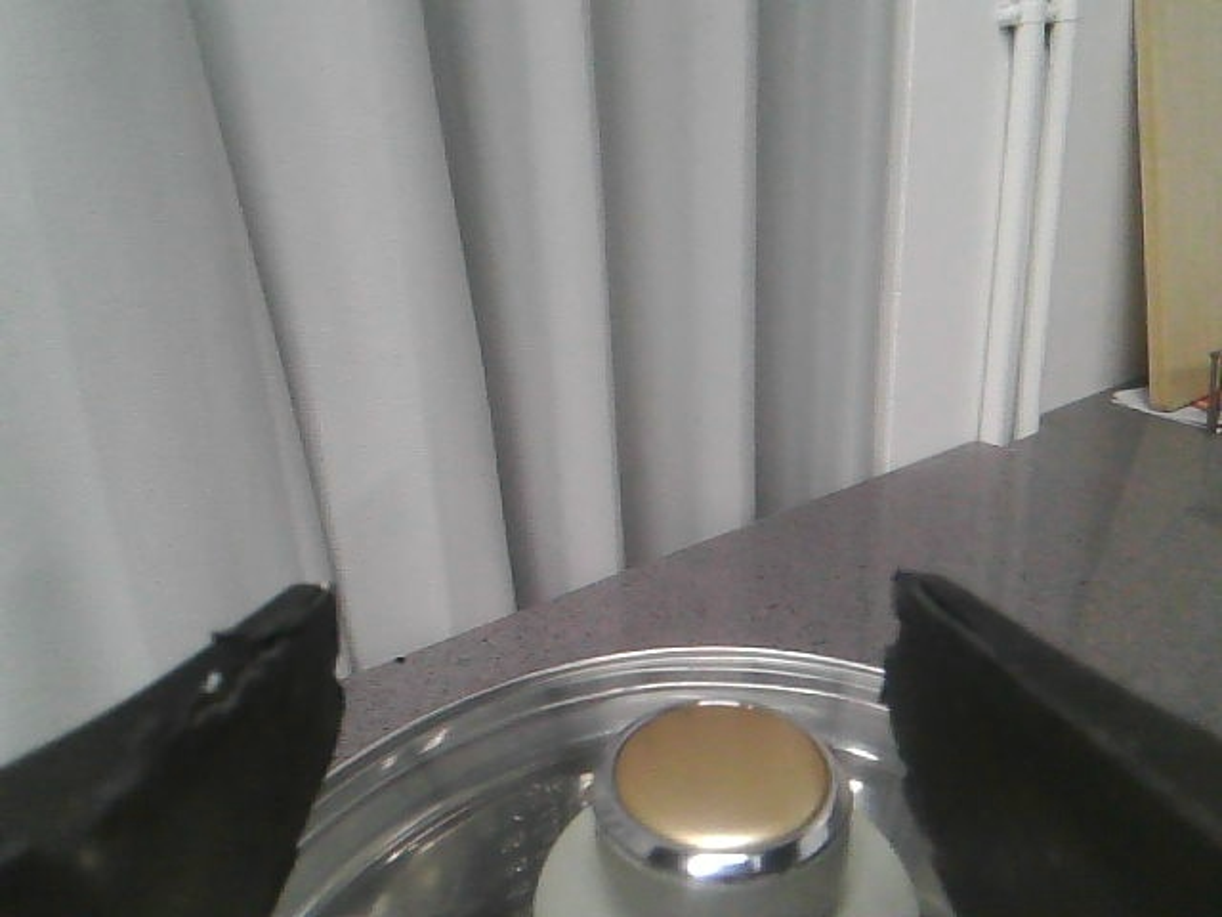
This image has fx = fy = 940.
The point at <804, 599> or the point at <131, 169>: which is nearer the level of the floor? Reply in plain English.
The one that's lower is the point at <804, 599>.
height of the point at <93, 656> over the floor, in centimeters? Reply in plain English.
Relative to the floor, the height of the point at <93, 656> is 6.0 centimeters.
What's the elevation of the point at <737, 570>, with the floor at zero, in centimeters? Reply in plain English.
The point at <737, 570> is 0.0 centimeters above the floor.
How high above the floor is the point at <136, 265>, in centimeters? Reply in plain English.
Measured up from the floor, the point at <136, 265> is at 25.4 centimeters.
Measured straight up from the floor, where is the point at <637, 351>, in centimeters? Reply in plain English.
Relative to the floor, the height of the point at <637, 351> is 14.4 centimeters.
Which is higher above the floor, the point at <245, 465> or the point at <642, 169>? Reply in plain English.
Of the point at <245, 465> and the point at <642, 169>, the point at <642, 169> is higher.
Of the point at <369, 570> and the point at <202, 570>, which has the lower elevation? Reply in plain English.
The one that's lower is the point at <369, 570>.
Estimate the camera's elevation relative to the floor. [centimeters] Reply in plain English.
The camera is 31.7 centimeters above the floor.
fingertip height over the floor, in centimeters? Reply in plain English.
The tool tip's height over the floor is 24.8 centimeters.
